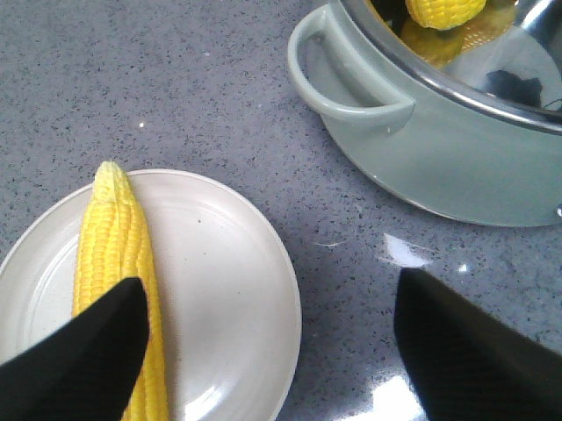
Were the pot at pixel (455, 132) exchanged with an item placed at the very middle of the picture, in which direction, right or left, would the pot at pixel (455, 132) be carried?
Answer: Left.
After spinning the image half a turn, is the pot at pixel (455, 132) on the right-hand side?
Answer: No.
